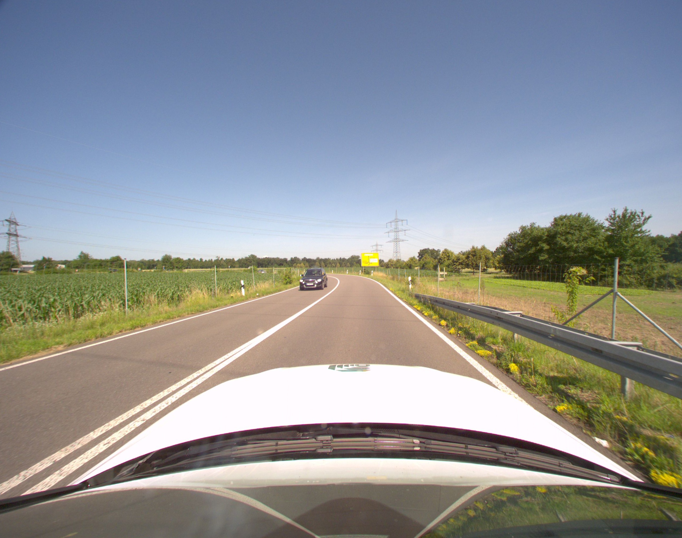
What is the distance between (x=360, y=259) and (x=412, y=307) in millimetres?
39838

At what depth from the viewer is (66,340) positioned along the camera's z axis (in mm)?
5607

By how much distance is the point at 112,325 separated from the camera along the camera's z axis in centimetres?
726

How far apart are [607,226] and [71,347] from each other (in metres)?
45.5

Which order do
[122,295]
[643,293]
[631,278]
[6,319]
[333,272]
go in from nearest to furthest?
[6,319] → [122,295] → [643,293] → [631,278] → [333,272]

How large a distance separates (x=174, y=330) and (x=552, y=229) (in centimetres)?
4363

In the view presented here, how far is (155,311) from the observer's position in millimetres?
9373

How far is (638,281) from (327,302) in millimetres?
33930

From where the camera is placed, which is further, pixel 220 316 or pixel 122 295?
pixel 122 295

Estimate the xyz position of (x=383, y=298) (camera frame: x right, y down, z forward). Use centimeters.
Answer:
(183, 149, 1233)

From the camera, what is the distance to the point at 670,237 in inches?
1083

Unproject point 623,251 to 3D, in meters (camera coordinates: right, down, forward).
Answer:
(30.38, -1.69, 27.96)

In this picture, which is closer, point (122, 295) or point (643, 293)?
point (122, 295)

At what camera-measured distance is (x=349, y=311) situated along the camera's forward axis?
891cm

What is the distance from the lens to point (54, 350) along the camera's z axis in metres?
5.18

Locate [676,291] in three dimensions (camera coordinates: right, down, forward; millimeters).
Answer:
(29338, 2093, 22673)

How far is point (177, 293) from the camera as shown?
48.4 ft

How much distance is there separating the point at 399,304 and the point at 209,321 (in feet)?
22.6

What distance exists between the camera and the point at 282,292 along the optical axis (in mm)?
17860

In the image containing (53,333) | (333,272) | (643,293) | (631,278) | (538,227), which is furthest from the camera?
(333,272)

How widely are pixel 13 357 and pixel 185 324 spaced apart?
3101mm

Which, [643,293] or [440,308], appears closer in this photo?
[440,308]

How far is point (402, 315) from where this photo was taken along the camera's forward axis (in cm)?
800
